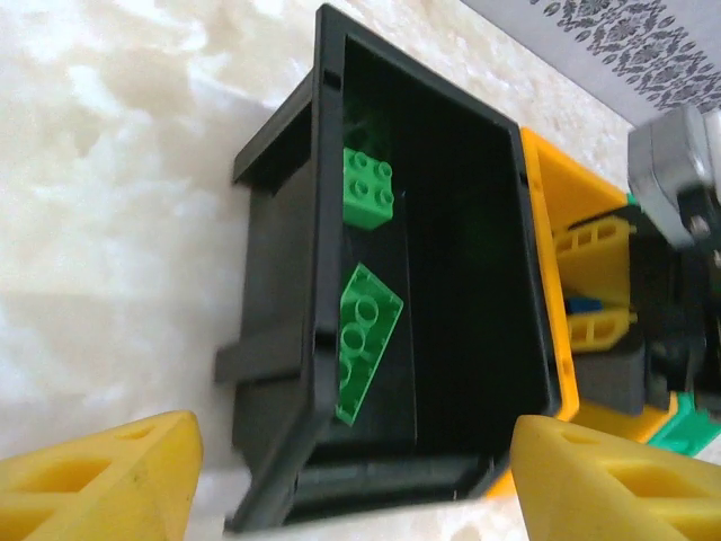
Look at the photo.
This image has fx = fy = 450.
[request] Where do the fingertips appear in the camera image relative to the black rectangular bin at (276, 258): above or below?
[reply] below
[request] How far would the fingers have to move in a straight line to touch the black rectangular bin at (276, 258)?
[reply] 9.2 cm
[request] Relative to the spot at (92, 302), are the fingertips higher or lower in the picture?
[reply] lower
